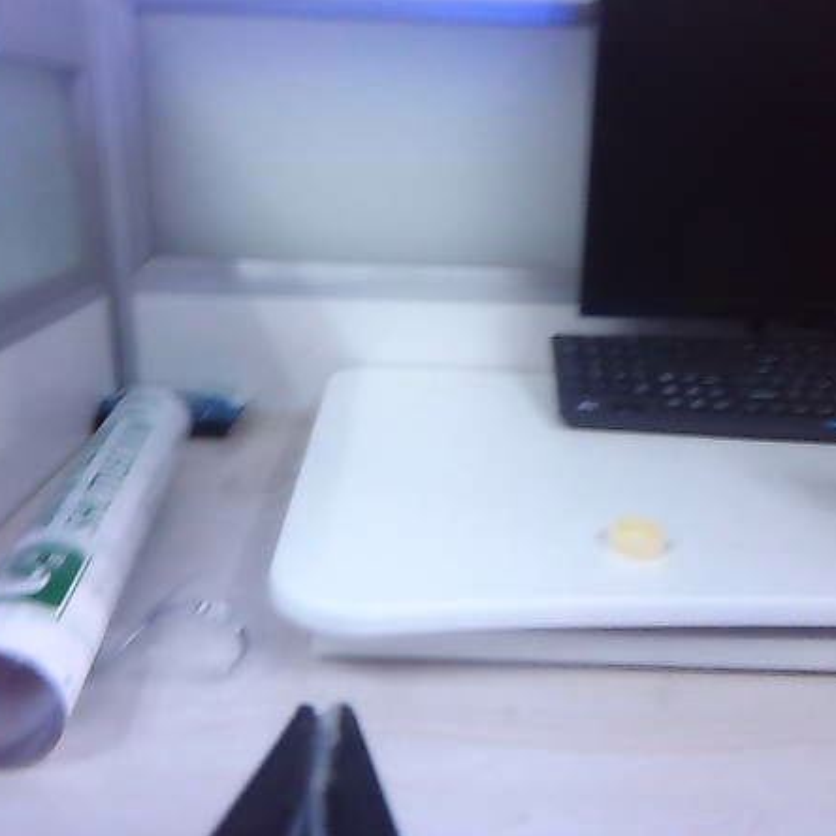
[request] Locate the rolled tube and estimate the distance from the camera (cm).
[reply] (61, 584), 44.5 cm
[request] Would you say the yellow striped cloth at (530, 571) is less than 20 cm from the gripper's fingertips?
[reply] Yellow striped cloth not found
